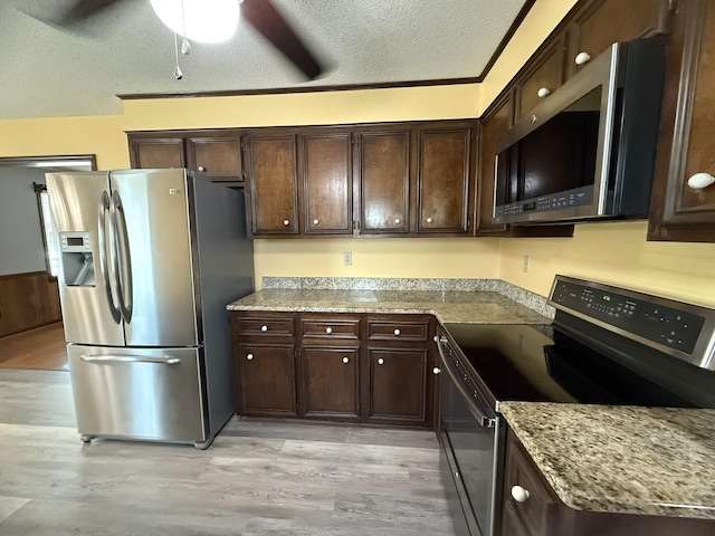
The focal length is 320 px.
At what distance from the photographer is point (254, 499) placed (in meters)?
1.77

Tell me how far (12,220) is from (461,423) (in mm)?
6591

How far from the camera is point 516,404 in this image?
3.00 feet

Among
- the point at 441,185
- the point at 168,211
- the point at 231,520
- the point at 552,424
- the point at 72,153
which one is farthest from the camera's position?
the point at 72,153

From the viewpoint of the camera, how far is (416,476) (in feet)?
6.33

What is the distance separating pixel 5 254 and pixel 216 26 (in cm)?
572

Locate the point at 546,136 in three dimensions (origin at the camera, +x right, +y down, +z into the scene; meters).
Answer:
(0.74, -0.51, 1.24)

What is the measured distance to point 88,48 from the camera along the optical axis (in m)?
1.97

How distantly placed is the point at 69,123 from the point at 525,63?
12.7ft

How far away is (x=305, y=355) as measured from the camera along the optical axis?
2.36 m

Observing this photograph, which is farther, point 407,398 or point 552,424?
point 407,398

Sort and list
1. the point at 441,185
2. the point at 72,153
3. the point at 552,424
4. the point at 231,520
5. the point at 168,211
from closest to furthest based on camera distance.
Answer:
1. the point at 552,424
2. the point at 231,520
3. the point at 168,211
4. the point at 441,185
5. the point at 72,153

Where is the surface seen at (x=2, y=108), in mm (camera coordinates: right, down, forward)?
(-3170, -1423, 2842)

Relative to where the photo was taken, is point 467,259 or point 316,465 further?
point 467,259

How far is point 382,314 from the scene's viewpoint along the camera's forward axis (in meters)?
2.25

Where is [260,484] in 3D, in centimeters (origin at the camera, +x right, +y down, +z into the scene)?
(-57, 128, 188)

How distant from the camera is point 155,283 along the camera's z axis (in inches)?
81.4

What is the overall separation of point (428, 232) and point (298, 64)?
1.44 meters

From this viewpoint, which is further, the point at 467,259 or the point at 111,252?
the point at 467,259

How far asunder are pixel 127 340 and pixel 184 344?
391 millimetres

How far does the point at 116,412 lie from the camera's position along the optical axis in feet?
7.27

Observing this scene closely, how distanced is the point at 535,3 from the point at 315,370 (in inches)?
100

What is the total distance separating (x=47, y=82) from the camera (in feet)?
7.80
